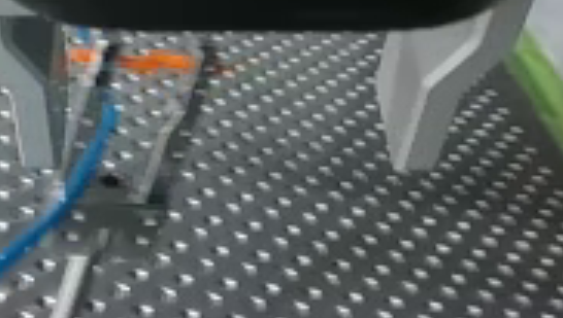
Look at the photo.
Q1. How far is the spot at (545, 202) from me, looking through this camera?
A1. Roughly 55.4 centimeters.

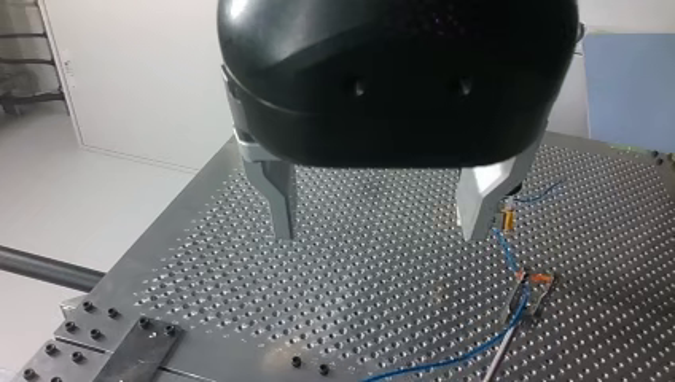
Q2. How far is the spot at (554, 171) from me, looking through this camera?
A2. Roughly 86.9 centimeters.

